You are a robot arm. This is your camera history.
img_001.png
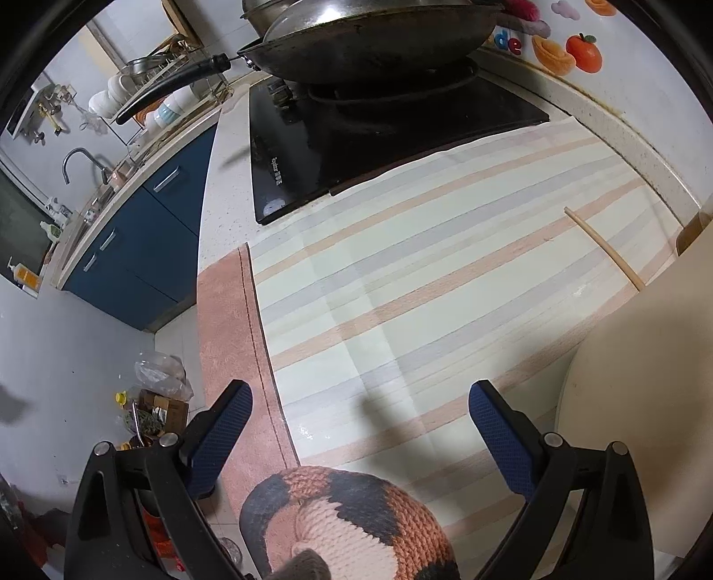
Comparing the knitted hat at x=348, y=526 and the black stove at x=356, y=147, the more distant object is the black stove.
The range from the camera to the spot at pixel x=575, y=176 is 7.4 inches.
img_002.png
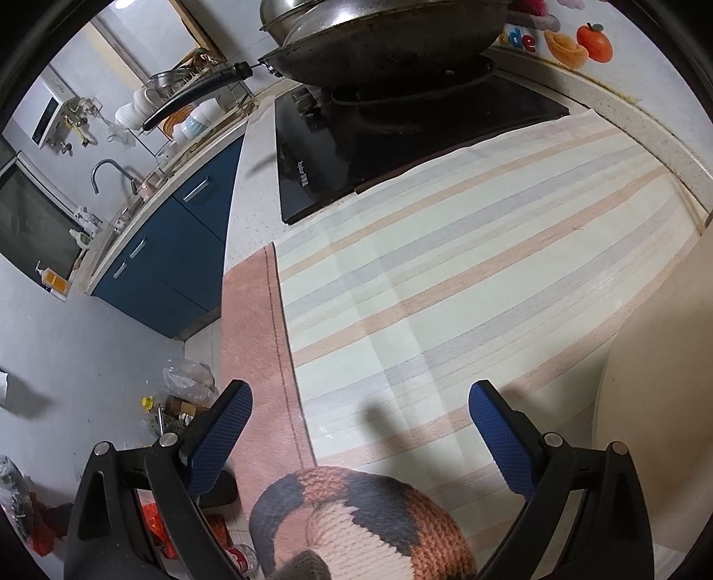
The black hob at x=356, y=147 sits 11.3 inches from the camera.
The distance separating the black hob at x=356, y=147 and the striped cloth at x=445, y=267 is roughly 7.8 inches.
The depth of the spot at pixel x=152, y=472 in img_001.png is 1.8 inches.
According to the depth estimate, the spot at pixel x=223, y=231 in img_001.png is 11.1 inches from the camera.
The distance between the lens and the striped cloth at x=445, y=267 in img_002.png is 7.2 inches.
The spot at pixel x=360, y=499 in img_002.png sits 5.3 inches from the camera.
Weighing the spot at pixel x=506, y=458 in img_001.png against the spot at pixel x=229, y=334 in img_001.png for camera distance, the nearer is the spot at pixel x=506, y=458 in img_001.png.
